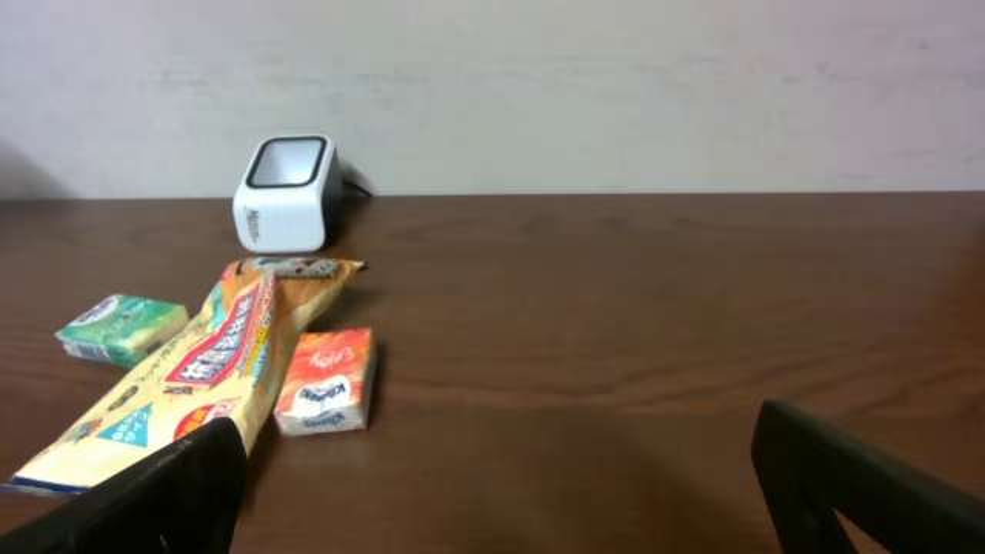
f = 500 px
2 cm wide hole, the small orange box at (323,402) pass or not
No
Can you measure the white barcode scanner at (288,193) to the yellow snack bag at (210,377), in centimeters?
22.6 cm
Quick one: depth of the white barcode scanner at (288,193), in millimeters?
476 mm
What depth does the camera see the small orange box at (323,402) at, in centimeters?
29.0 cm
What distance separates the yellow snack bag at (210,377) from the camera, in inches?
11.8 in
